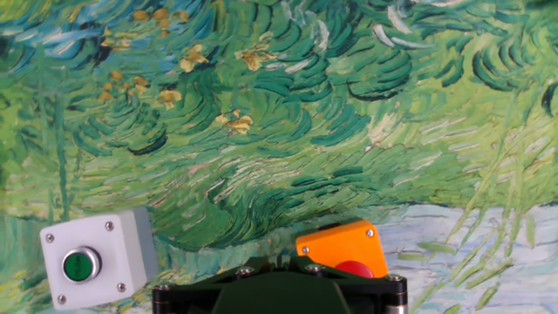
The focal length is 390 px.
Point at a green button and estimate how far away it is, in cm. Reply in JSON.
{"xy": [94, 258], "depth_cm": 32.9}
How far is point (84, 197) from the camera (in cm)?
41.1
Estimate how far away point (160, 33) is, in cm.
41.3
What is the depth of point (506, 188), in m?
0.411
